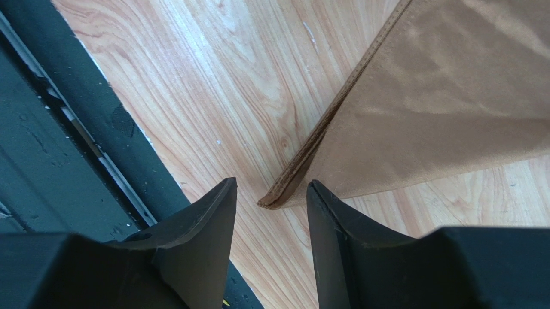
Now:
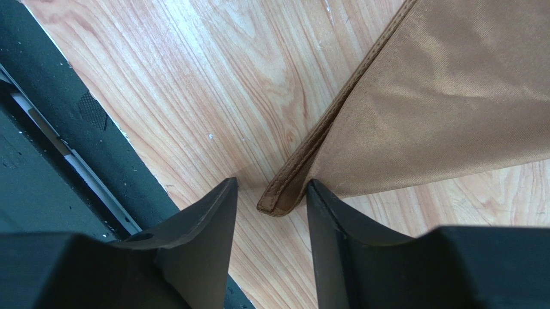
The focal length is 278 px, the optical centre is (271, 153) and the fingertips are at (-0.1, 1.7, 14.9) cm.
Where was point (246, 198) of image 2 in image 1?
[247, 195]
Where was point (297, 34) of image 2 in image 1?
[289, 60]
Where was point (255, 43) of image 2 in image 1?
[255, 67]
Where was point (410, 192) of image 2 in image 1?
[388, 191]
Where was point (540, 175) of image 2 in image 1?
[500, 178]
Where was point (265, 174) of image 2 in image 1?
[263, 174]
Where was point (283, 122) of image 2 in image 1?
[278, 130]
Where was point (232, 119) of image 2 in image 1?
[236, 128]
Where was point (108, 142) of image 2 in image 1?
[134, 147]
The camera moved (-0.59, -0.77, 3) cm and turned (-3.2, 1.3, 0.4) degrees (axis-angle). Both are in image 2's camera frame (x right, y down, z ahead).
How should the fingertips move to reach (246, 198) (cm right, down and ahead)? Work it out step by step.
In image 1: (247, 195)
Lens distortion: small
Without the rotation = (247, 195) rotated by (3.2, -1.3, -0.4) degrees = (241, 179)
Shift in y = 179 − 198 = -19 px
Pixels from centre = 179 − 153 = 26 px
Depth = (focal length × move down − pixels from centre × move ahead) ÷ shift = (278 × (-0.77) − 26 × 3) ÷ (-19) = (-214.06 − 78) ÷ (-19) = -292.06 ÷ (-19) = 15.4 cm
Right of the camera = (x − centre x) × depth ÷ focal length = (246 − 271) × 15.4 ÷ 278 = -1.4 cm
Down from the camera = (y − centre y) × depth ÷ focal length = (198 − 153) × 15.4 ÷ 278 = 2.5 cm
Offset = (right, down, depth) − fingertips = (-1.4, 2.5, 15.4) − (-0.1, 1.7, 14.9) = (-1.3, 0.8, 0.5) cm
Is that point where the fingertips would close? yes
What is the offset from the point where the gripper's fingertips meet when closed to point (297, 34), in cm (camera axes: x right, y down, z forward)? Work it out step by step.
In image 1: (289, 60)
Lens distortion: small
Without the rotation = (289, 60) rotated by (3.2, -1.3, -0.4) degrees = (282, 42)
Shift in x = 282 − 297 = -15 px
Pixels from centre = 282 − 271 = 11 px
Depth = (focal length × move right − pixels from centre × move ahead) ÷ shift = (278 × (-0.59) − 11 × 3) ÷ (-15) = (-164.02 − 33) ÷ (-15) = -197.02 ÷ (-15) = 13.1 cm
Right of the camera = (x − centre x) × depth ÷ focal length = (297 − 271) × 13.1 ÷ 278 = 1.2 cm
Down from the camera = (y − centre y) × depth ÷ focal length = (34 − 153) × 13.1 ÷ 278 = -5.6 cm
Offset = (right, down, depth) − fingertips = (1.2, -5.6, 13.1) − (-0.1, 1.7, 14.9) = (1.3, -7.3, -1.8) cm
Is that point where the fingertips would close? no
